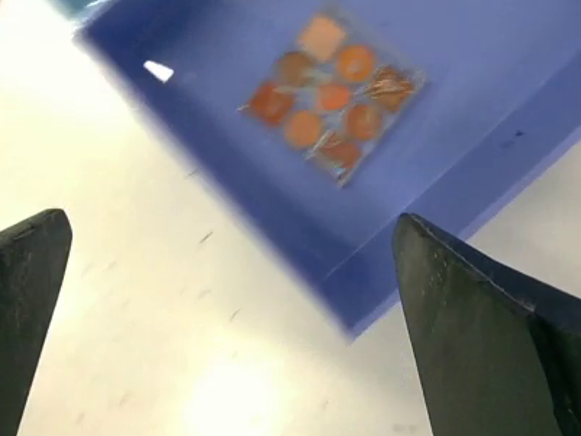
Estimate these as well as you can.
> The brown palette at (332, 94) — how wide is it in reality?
0.065 meters.
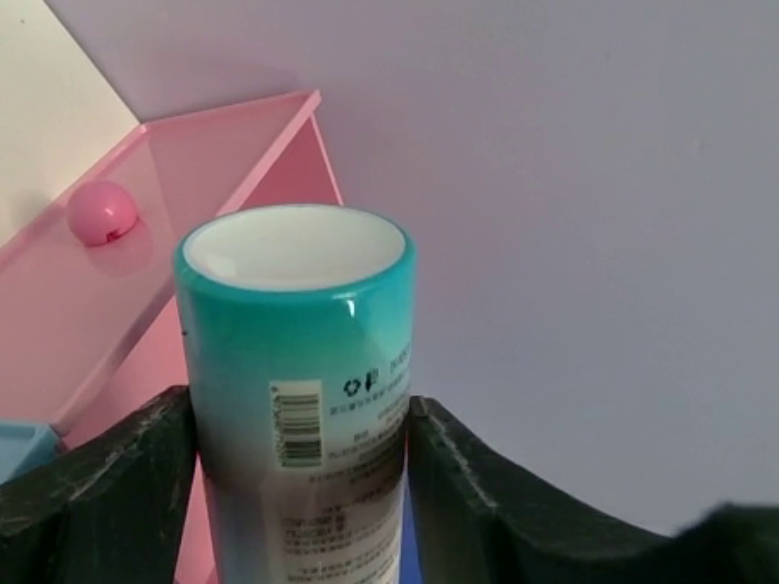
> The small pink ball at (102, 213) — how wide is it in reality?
0.019 meters.
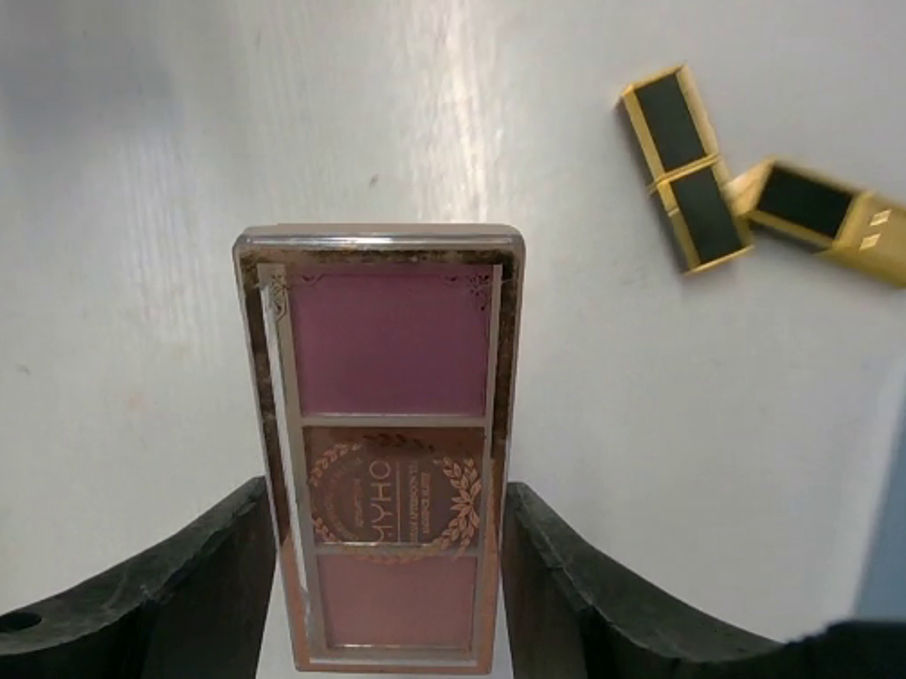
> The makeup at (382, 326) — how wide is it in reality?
0.050 meters.
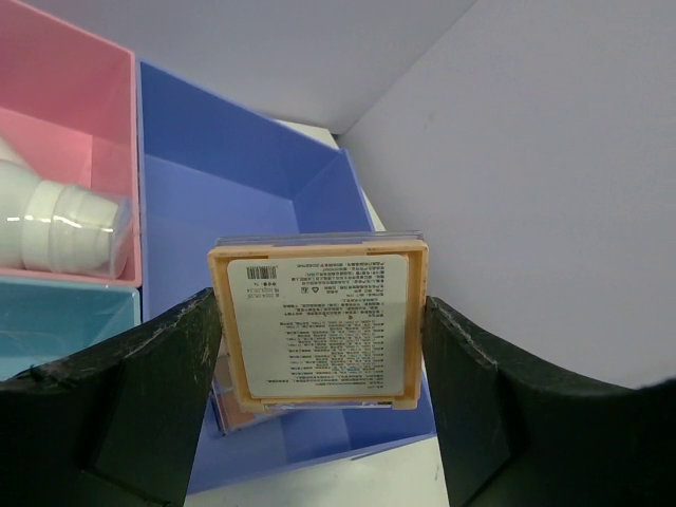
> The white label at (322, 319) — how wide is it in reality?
0.056 meters.
